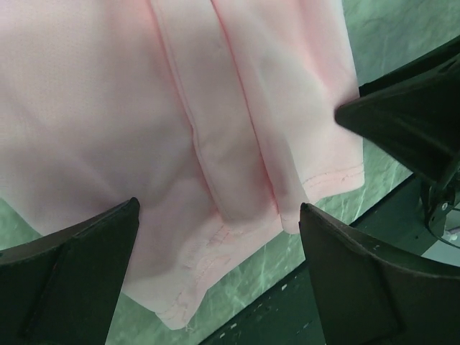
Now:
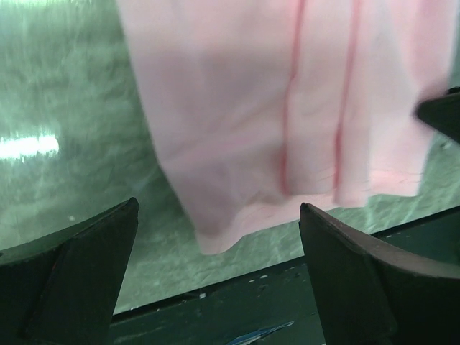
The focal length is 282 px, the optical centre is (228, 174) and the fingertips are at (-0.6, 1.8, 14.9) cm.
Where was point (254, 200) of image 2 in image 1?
[201, 259]
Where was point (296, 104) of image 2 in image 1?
[207, 156]
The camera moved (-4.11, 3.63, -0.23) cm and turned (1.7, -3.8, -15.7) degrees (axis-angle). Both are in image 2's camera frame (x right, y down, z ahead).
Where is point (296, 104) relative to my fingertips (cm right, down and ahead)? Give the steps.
In image 1: (207, 156)
Lens distortion: small
With the camera's turn undone = (207, 156) rotated by (-1.7, 3.8, 15.7) degrees = (230, 162)
Disparity in x = 230 - 296 = -66 px
Pixels from centre = 230 - 228 = 2 px
Depth = (focal length × move right - pixels from centre × move ahead) / disparity = (282 × (-4.11) - 2 × (-0.23)) / (-66) = (-1159.02 - (-0.46)) / (-66) = -1158.56 / (-66) = 17.6 cm
Right of the camera = (x - centre x) × depth / focal length = (296 - 228) × 17.6 / 282 = 4.2 cm
Down from the camera = (y - centre y) × depth / focal length = (104 - 174) × 17.6 / 282 = -4.4 cm
Offset = (right, down, depth) - fingertips = (4.2, -4.4, 17.6) - (-0.6, 1.8, 14.9) = (4.8, -6.2, 2.7) cm
If I closed now, would that point be between the fingertips? no
